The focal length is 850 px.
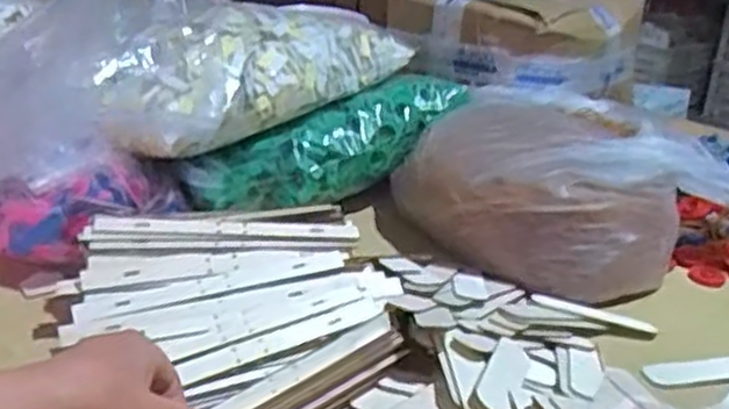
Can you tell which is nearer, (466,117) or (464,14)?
(466,117)

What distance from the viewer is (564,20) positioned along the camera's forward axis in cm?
96.2

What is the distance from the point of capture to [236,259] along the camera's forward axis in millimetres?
638

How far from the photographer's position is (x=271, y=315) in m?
0.607

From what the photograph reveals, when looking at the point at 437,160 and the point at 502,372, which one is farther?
the point at 437,160

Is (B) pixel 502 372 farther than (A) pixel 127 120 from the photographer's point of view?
No

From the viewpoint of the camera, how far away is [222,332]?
1.942ft

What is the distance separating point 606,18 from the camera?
1.019 metres

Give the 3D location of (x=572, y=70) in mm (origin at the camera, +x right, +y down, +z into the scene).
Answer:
(240, -155, 978)

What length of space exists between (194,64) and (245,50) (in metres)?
0.054

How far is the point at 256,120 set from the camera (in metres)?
0.740

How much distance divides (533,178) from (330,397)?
0.261 metres

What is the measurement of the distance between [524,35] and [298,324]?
50.3 cm

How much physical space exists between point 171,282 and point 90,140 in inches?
5.98

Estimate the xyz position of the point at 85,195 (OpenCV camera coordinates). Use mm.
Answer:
(-208, -7, 637)

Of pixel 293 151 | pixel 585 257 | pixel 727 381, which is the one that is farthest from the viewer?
pixel 293 151

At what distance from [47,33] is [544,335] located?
1.478 ft

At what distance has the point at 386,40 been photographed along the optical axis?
88.1cm

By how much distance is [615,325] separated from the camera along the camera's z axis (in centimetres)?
68.5

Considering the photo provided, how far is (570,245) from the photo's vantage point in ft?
2.310

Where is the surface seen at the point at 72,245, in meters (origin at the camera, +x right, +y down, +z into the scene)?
(-0.230, 0.032, 0.675)

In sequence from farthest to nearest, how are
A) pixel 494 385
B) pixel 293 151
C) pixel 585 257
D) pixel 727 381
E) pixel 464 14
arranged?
pixel 464 14, pixel 293 151, pixel 585 257, pixel 727 381, pixel 494 385

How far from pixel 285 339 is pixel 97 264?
0.481ft
